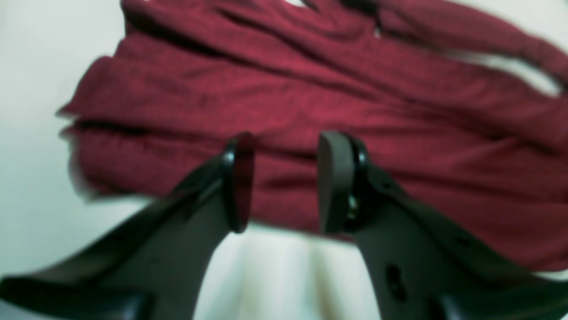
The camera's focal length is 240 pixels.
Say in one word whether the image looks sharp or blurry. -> Blurry.
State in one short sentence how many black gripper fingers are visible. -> There are two black gripper fingers visible.
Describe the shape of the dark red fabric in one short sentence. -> It is an irregular, wrinkled shape with long folds.
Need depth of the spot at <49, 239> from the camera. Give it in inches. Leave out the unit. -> 6.2
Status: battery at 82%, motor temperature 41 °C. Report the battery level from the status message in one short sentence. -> The battery level is 82%.
